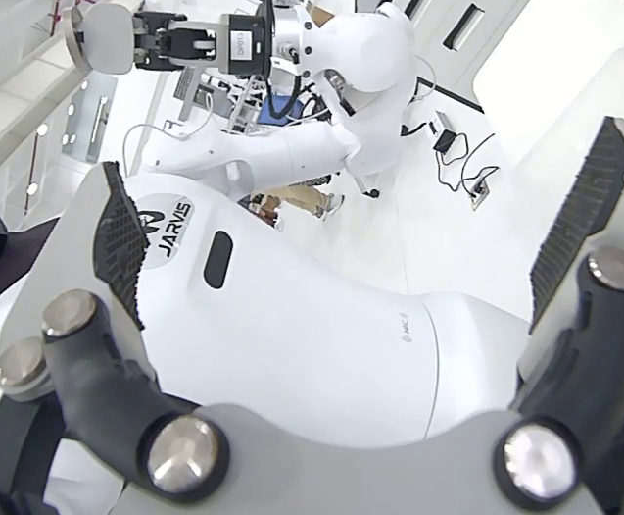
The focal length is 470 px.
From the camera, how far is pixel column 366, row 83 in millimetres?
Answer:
It's roughly 421 mm from the lens.
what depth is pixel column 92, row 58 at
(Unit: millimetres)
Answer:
I'd say 387 mm.
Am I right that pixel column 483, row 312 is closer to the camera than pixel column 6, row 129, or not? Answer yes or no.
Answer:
yes
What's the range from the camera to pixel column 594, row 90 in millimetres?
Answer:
562 mm from the camera.
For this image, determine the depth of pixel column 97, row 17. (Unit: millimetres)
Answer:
372 mm, roughly.
